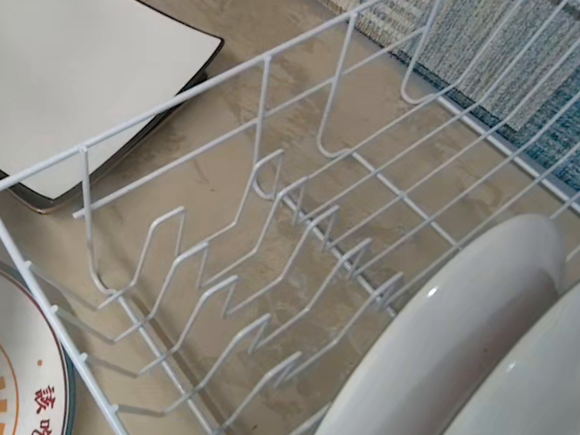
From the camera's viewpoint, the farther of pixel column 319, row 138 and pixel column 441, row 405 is pixel column 319, row 138.
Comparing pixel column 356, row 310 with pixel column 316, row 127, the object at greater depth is pixel column 316, row 127.
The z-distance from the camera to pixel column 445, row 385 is 198 mm.
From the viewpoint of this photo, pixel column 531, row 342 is 200 mm away.
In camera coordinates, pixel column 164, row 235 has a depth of 387 mm.
